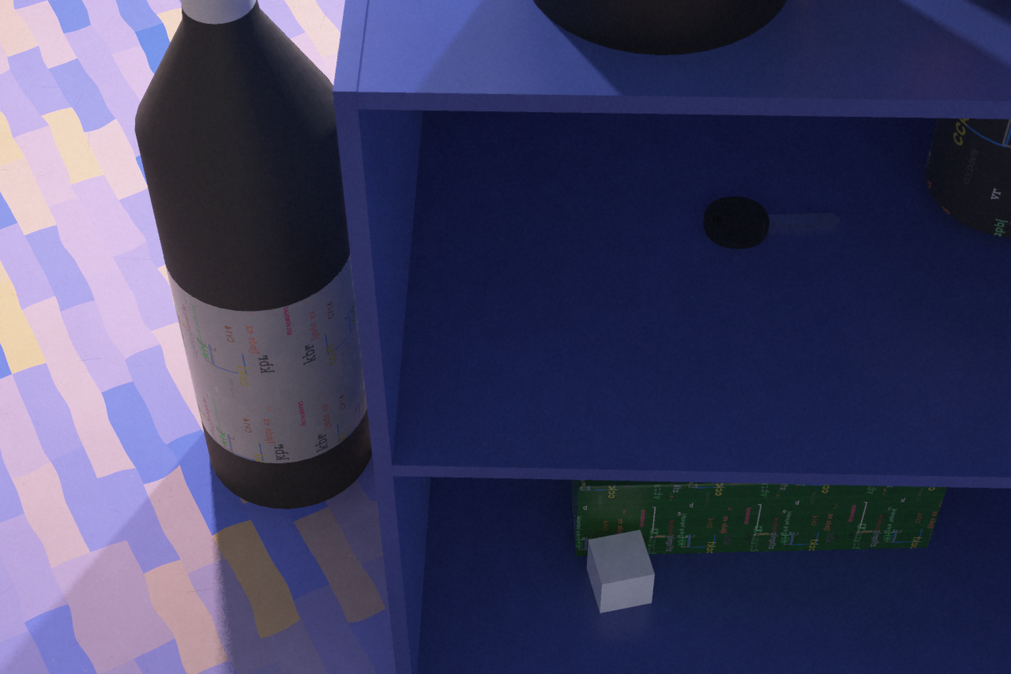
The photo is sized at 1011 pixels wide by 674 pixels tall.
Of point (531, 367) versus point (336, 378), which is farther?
point (336, 378)

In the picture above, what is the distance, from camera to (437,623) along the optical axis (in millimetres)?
847

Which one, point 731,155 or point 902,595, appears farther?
point 902,595

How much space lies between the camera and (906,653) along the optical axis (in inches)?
32.86

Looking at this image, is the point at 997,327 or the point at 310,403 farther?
the point at 310,403

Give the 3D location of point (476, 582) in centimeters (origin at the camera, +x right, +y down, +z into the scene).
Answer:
(-1.4, 12.1, 86.1)

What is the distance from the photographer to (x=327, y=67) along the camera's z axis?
111.9 centimetres

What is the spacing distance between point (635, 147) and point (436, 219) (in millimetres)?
99

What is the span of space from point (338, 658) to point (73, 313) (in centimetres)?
27.5

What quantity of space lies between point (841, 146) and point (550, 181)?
133mm

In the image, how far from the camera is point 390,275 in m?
0.65

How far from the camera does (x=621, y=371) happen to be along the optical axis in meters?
0.70

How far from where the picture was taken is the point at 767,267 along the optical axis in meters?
0.74

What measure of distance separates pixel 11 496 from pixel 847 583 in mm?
428

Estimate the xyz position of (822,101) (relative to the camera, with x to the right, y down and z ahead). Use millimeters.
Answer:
(95, -71, 524)

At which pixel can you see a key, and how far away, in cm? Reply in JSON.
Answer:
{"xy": [751, 222], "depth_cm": 74.9}

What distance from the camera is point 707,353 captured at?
707 mm

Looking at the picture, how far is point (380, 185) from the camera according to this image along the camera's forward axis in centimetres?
60.6
